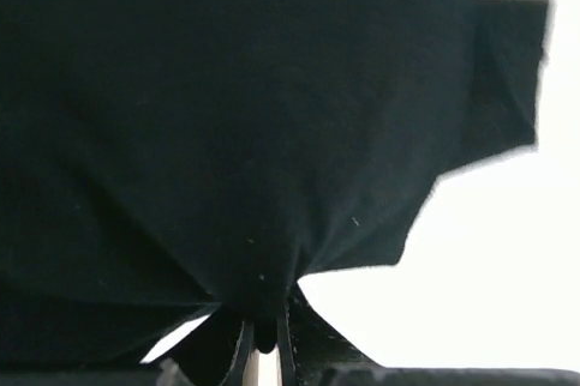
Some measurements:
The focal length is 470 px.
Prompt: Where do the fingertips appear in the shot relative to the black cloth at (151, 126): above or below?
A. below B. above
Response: A

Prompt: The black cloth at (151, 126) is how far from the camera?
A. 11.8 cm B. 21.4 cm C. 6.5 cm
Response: A

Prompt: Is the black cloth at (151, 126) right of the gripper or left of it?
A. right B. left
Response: B

